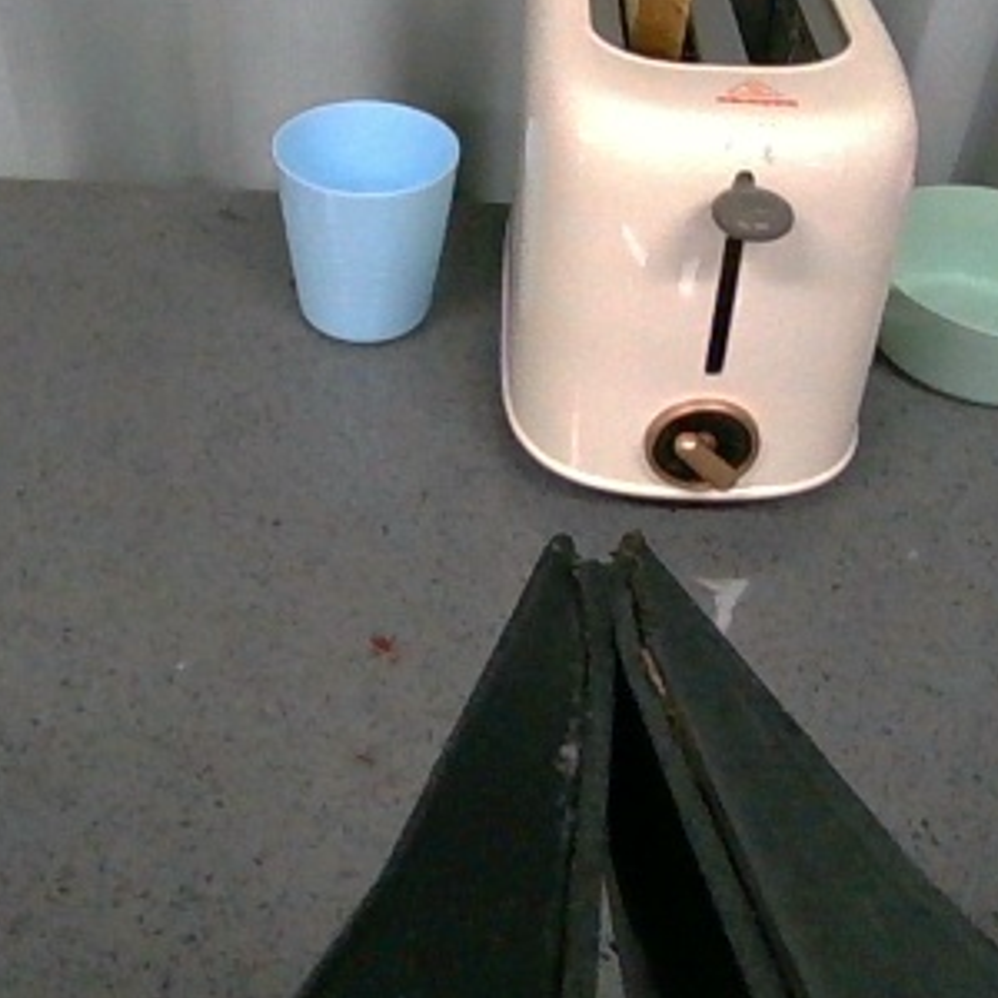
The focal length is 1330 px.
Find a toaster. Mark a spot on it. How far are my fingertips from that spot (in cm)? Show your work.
Where the fingertips would meet: at (574, 585), depth ≈ 10.2 cm
Toaster: at (710, 237), depth ≈ 42.7 cm
Ahead = object depth − fingertip depth = 42.7 − 10.2 = 32.5 cm
Right of the fingertips ≈ 7.2 cm
Down from the fingertips ≈ -4.3 cm
Total distance = √(ahead² + right² + down²) = √(32.5² + 7.2² + (-4.3)²) = 33.6 cm
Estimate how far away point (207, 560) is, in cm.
47.5
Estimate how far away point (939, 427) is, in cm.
55.7
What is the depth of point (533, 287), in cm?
47.5
